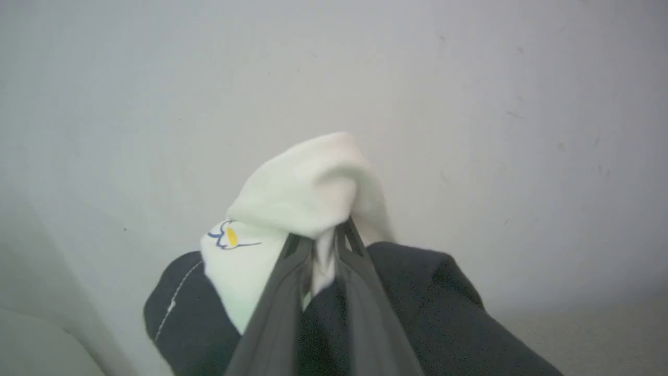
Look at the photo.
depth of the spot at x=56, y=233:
21.3 inches
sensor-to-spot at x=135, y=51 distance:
15.5 inches
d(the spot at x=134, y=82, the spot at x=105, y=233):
13.1 inches
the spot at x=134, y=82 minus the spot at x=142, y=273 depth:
-5.4 inches
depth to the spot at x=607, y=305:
19.5 inches
